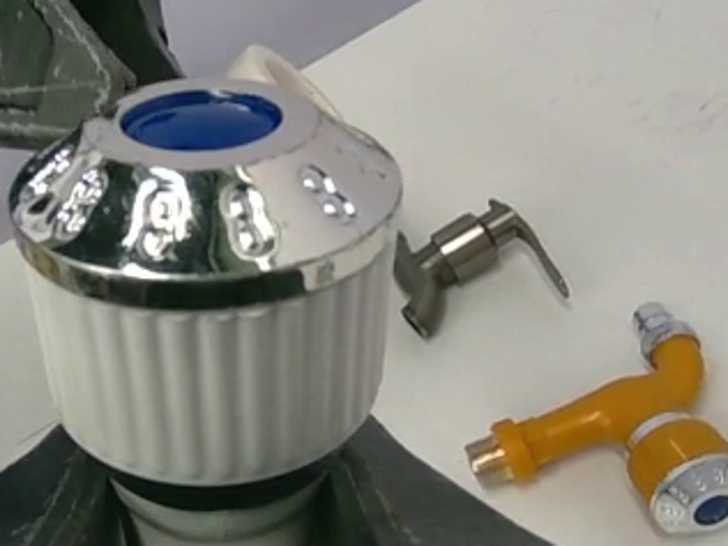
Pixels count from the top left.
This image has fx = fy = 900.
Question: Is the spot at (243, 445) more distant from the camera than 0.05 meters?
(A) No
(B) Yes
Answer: B

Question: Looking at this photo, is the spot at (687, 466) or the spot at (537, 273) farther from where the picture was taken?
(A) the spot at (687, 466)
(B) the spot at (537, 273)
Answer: B

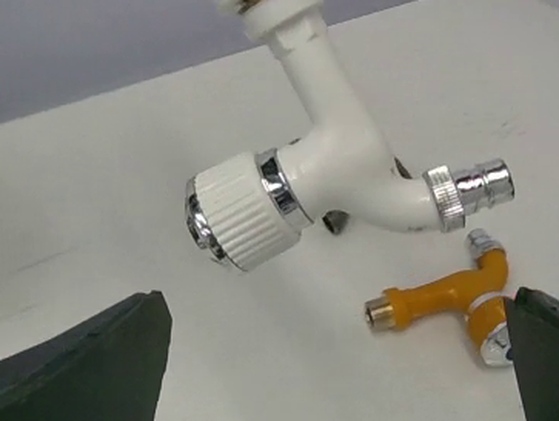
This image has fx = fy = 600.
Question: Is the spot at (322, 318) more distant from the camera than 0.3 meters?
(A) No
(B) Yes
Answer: B

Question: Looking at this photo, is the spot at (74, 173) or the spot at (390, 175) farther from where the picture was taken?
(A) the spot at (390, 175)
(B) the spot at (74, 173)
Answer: B

